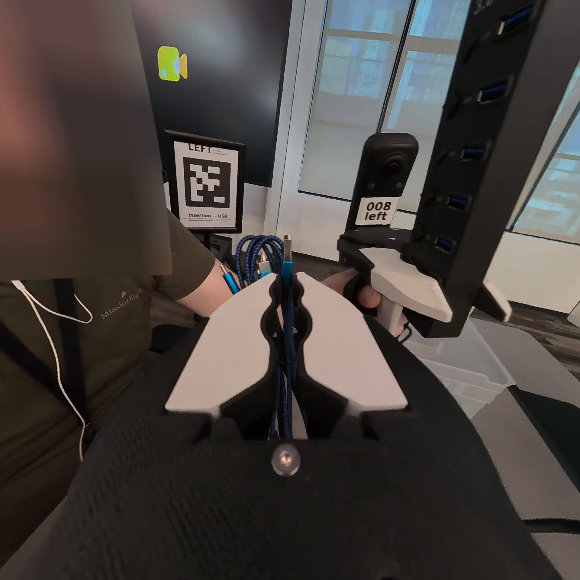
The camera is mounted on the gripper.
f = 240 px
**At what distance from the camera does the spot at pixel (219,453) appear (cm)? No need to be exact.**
It's about 5 centimetres away.

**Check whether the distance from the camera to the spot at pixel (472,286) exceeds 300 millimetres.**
Nope.

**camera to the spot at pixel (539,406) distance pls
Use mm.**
It's 437 millimetres away.

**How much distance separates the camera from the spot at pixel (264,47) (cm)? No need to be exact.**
Maybe 112 centimetres.

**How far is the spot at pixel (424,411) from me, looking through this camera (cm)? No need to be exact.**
About 6 centimetres from the camera.

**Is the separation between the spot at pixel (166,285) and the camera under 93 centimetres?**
Yep.

